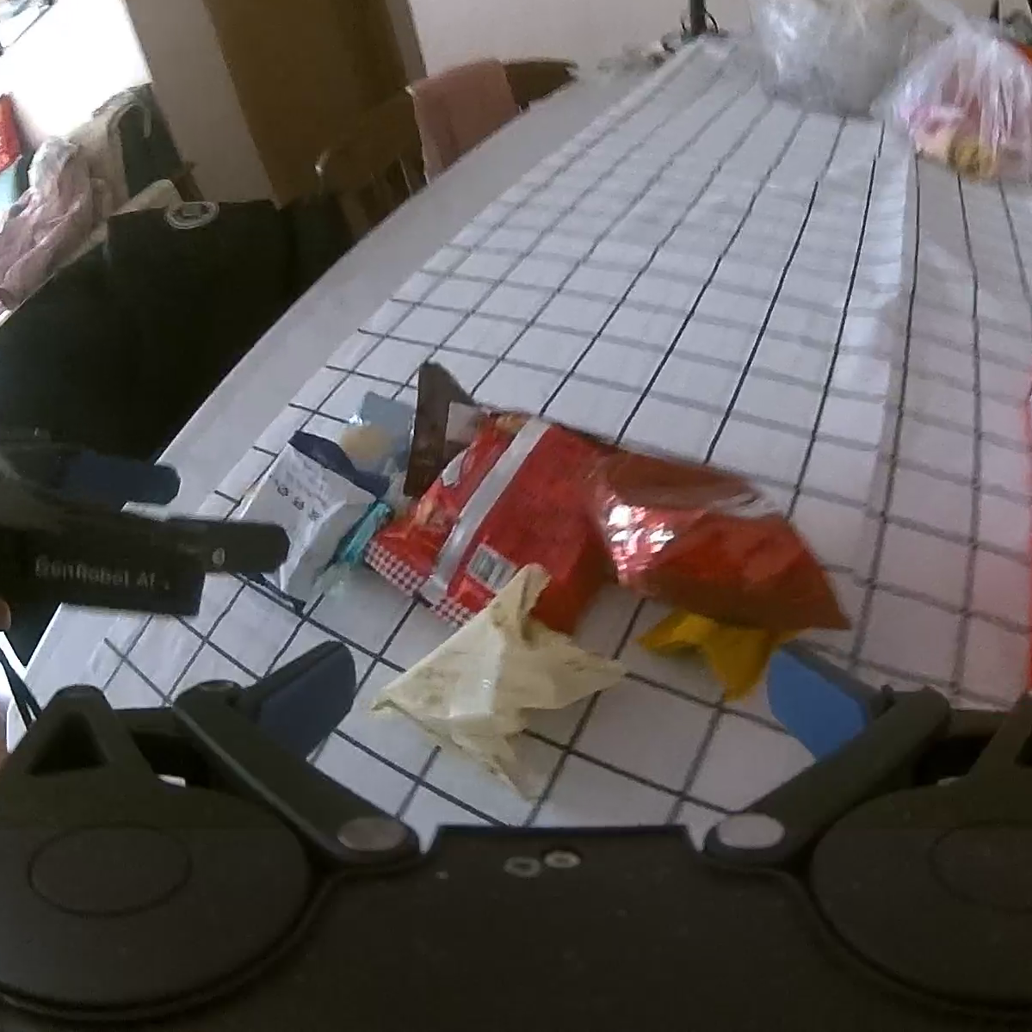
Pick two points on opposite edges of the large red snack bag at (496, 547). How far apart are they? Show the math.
Physical size ≈ 9.6 cm
Edge pixels: (451, 618), (572, 432)
Size in the image = √((572 − 451)² + (618 − 432)²) = 222 px
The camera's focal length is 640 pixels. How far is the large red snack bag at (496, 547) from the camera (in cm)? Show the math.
Distance = focal length × physical size / size in the image = 640 × 9.6 / 222 = 27.7 cm
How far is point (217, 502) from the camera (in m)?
0.34
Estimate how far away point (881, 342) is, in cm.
34.2
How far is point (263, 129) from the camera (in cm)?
178.1
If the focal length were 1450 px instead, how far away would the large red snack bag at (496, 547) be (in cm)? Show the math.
Distance = focal length × physical size / size in the image = 1450 × 9.6 / 222 = 62.7 cm
